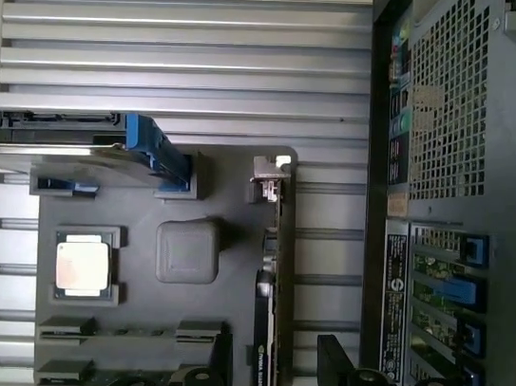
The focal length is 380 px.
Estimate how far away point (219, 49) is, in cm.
32.5
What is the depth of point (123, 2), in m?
0.328
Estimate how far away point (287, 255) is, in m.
0.310
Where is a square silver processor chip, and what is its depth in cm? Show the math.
Pixel: (83, 261)
Edge pixels: (82, 242), (82, 296)
Apparent size = 296 − 242 = 54 px
True size ≈ 4.4 cm
Depth = focal length × true size ÷ apparent size = 380 × 4.4 ÷ 54 = 31.0 cm
